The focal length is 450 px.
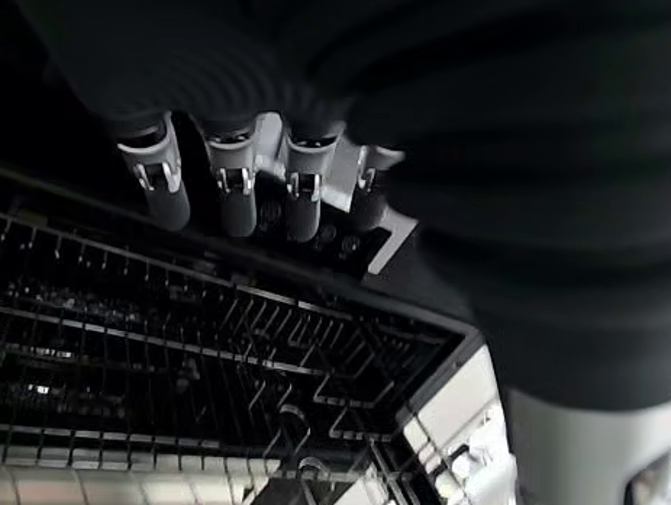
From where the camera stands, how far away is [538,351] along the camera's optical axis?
6.8 cm

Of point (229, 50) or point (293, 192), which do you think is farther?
point (293, 192)

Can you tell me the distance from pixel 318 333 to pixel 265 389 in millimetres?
86

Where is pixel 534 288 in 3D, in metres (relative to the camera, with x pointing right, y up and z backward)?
(0.027, -0.005, -0.063)

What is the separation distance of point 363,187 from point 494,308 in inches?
4.86

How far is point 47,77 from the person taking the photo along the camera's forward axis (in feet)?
0.81

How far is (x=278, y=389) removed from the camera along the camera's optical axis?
0.50 m

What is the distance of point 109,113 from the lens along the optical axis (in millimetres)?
98

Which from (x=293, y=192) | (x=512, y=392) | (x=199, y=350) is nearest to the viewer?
(x=512, y=392)

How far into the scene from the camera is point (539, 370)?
7.0cm

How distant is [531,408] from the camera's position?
0.08 m

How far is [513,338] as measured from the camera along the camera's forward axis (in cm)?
7.0

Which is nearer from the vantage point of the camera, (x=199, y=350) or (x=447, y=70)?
(x=447, y=70)

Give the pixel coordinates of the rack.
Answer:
(123, 346)

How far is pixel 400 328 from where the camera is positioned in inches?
20.77

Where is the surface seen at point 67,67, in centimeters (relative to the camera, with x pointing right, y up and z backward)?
(-5.1, 3.5, -8.6)

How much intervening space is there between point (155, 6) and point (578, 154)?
62mm
